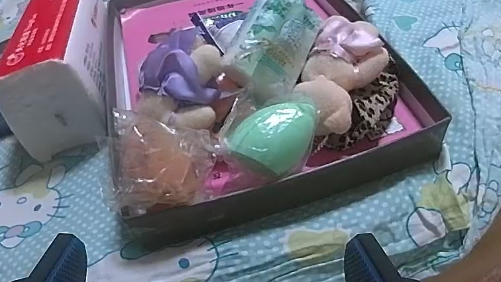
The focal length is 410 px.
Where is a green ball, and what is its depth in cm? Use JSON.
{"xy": [268, 141], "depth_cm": 23.0}
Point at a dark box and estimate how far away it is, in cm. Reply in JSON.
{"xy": [184, 221], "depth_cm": 24.2}
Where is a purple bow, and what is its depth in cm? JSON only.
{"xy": [169, 72], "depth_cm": 26.6}
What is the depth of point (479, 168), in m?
0.247
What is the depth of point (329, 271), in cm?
23.4
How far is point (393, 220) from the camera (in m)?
0.240
